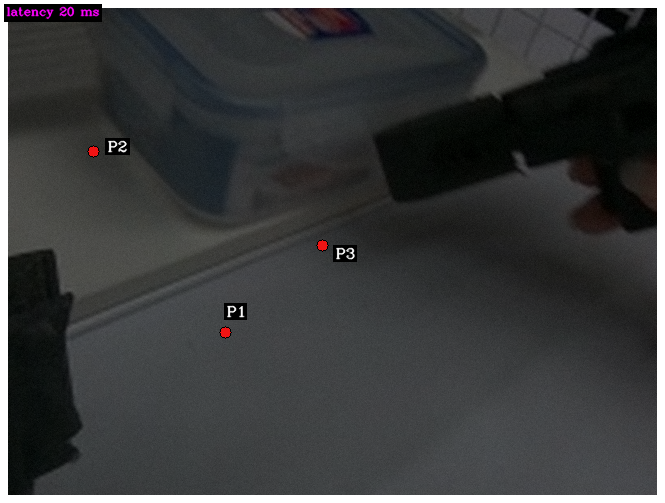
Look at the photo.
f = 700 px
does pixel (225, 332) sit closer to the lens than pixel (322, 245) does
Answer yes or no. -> yes
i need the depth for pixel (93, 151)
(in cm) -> 23.9 cm
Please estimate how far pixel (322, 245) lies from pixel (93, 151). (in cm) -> 8.5 cm
